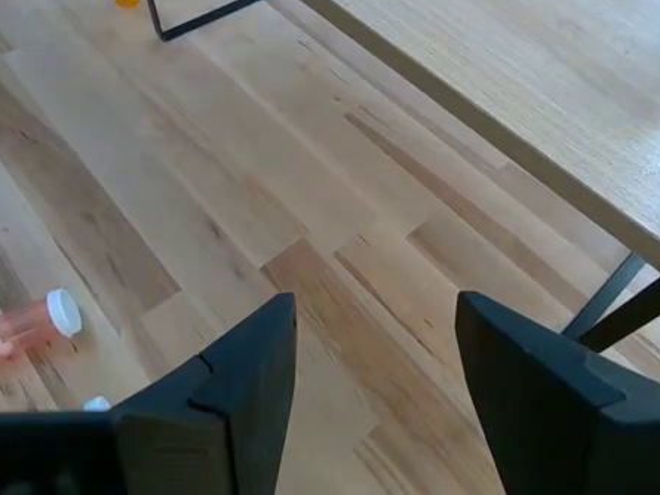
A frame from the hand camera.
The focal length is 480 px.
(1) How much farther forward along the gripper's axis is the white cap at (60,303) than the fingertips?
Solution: That'd be 13.2 centimetres.
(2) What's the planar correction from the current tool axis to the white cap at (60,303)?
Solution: You'd move 16.2 centimetres left and 7.3 centimetres down.
